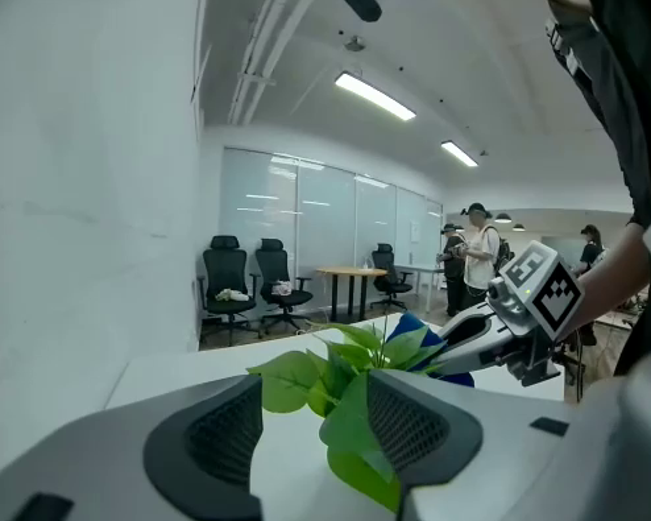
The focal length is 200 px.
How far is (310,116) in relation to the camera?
9.464ft

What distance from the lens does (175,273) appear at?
40.31 inches

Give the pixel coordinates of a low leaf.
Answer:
(352,445)

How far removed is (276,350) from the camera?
18.98 inches

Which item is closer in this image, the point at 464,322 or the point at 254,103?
the point at 464,322

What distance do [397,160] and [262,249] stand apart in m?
3.45

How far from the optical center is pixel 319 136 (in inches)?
118.54

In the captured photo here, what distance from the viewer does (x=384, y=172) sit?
380.4cm

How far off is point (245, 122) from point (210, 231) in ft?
5.08

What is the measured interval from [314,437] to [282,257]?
100.34 inches

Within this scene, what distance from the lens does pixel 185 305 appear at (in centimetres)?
127.0

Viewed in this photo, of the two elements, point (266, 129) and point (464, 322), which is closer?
point (464, 322)

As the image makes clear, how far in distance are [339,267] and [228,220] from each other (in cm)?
178.1

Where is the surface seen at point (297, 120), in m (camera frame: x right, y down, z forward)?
(-0.412, -2.176, 2.785)

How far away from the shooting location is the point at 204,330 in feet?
6.70

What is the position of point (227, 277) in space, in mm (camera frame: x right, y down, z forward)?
(-1170, 191, 2216)

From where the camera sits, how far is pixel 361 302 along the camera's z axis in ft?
9.14
